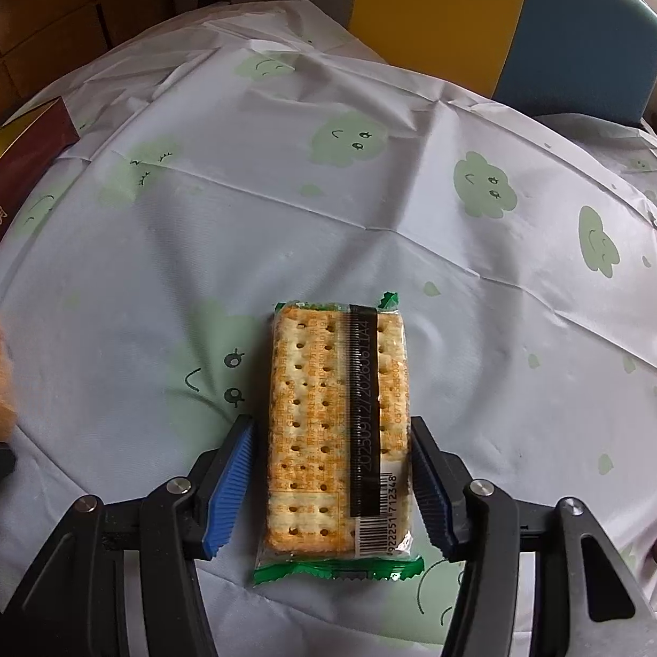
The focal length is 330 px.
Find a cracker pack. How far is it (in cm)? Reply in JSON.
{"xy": [337, 518], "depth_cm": 9.1}
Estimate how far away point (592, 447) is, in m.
0.116
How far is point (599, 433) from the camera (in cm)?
11.8
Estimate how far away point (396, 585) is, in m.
0.093
